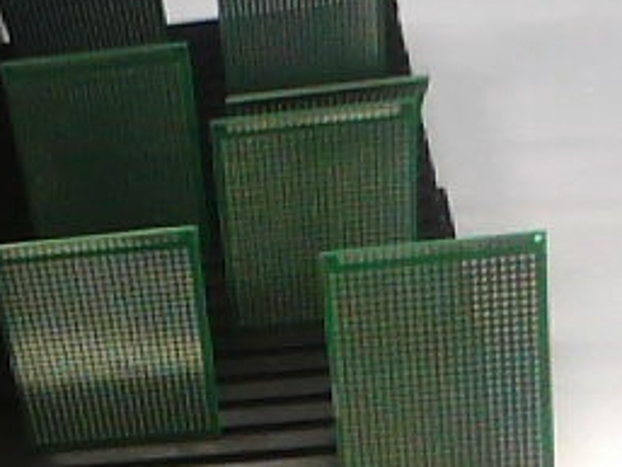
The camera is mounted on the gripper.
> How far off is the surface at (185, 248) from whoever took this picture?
about 12.9 inches
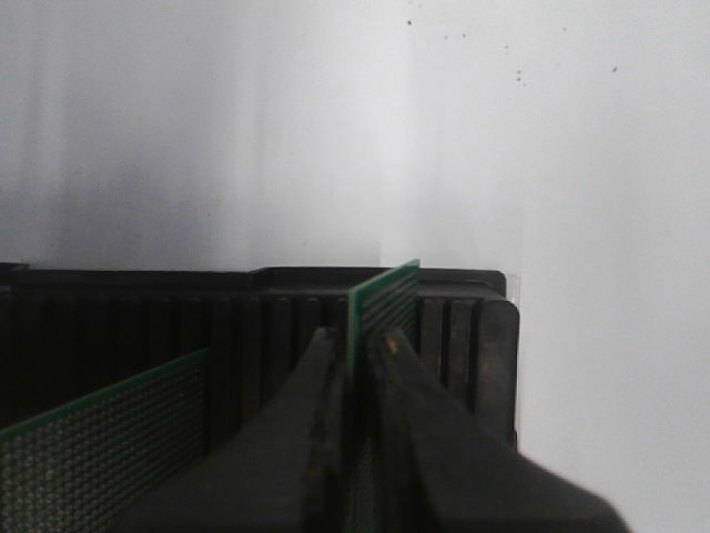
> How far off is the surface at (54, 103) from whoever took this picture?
about 8.2 inches
